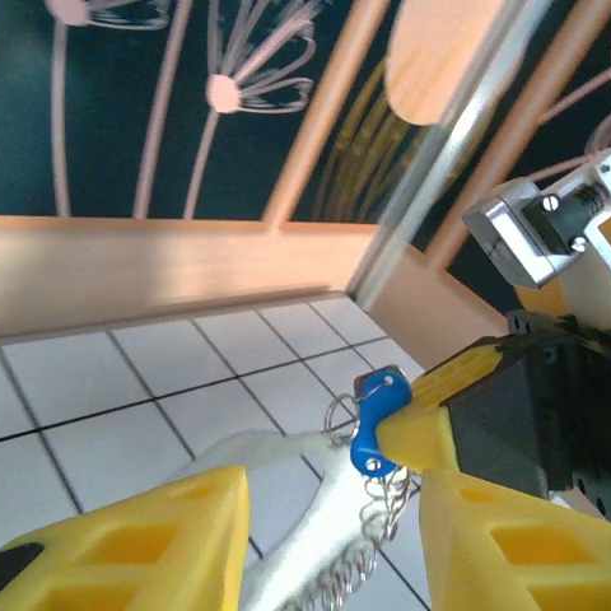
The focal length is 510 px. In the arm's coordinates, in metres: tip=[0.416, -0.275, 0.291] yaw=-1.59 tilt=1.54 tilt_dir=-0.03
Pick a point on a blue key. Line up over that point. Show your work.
Blue key: pixel (371, 420)
Where the gripper would land: below the picture
Error right in the picture ≈ 0.046 m
Error up in the picture ≈ 0.105 m
Picture right, in the arm's axes = (cos(yaw), sin(yaw)) = (cos(-1.59), sin(-1.59)) = (-0.019, -1.000)
Picture up, in the arm's axes = (-sin(yaw), cos(yaw)) = (1.000, -0.019)
Move = error right × picture right + error up × picture up = 0.046 × (-0.019, -1.000) + 0.105 × (1.000, -0.019) = (0.104, -0.048) m
Target = tip + move = (0.416, -0.275) + (0.104, -0.048) = (0.520, -0.323) m
Distance to move = √(0.104² + (-0.048)²) = 0.115 m
Lined up to begin with (within 0.02 m)? 0.115 ≥ 0.02, so no
